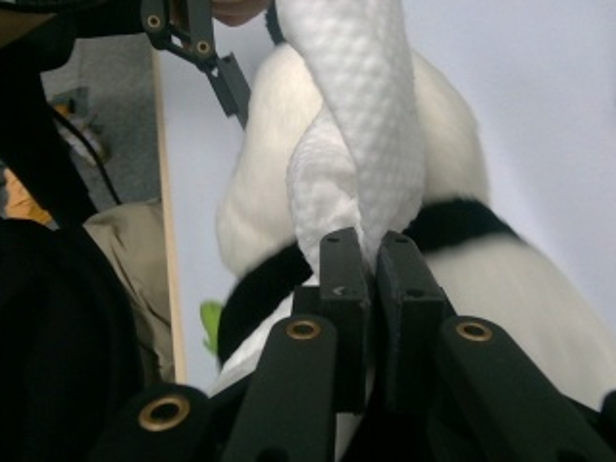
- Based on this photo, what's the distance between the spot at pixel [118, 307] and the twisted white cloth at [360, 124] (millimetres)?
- About 335 mm.
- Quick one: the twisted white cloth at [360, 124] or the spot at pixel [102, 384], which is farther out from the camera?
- The spot at pixel [102, 384].
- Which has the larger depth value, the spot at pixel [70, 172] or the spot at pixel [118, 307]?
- The spot at pixel [70, 172].
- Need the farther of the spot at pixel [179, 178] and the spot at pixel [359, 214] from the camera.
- The spot at pixel [179, 178].
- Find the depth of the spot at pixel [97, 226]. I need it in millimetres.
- About 426 mm.
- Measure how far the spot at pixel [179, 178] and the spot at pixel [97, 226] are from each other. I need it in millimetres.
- About 160 mm.
